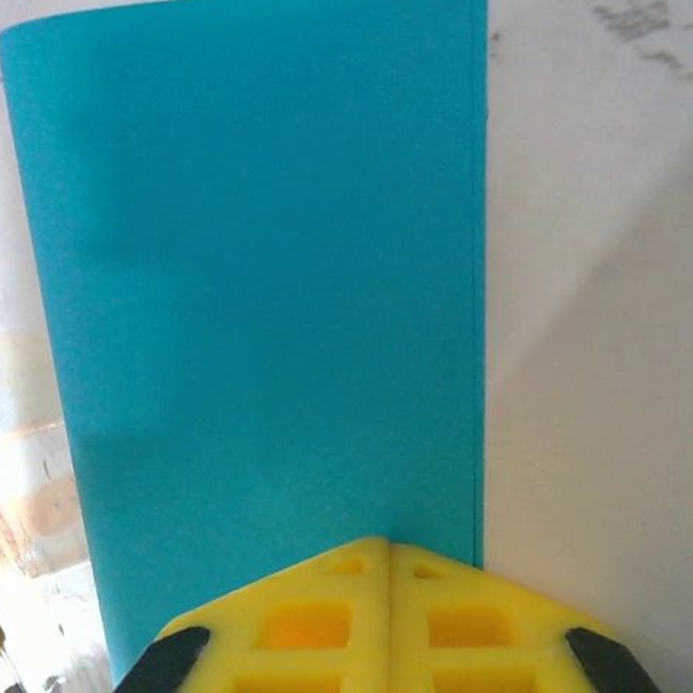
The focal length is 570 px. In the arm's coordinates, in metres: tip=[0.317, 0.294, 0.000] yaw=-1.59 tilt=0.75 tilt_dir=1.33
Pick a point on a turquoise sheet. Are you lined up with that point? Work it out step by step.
Turquoise sheet: pixel (252, 169)
Where the gripper would land, going straight down: (397, 566)
Offset right in the image ≈ -0.026 m
Offset up in the image ≈ 0.064 m
Image right, in the arm's axes = (cos(yaw), sin(yaw)) = (cos(-1.59), sin(-1.59)) = (-0.019, -1.000)
Image up, in the arm's axes = (-sin(yaw), cos(yaw)) = (1.000, -0.019)
Move = offset right * image right + offset up * image up = -0.026 * (-0.019, -1.000) + 0.064 * (1.000, -0.019) = (0.064, 0.025) m
Goal = tip + move = (0.317, 0.294) + (0.064, 0.025) = (0.381, 0.319) m
Length of the move = sqrt(0.064^2 + 0.025^2) = 0.069 m
Lined up (within 0.02 m)? 0.069 >= 0.02, so no
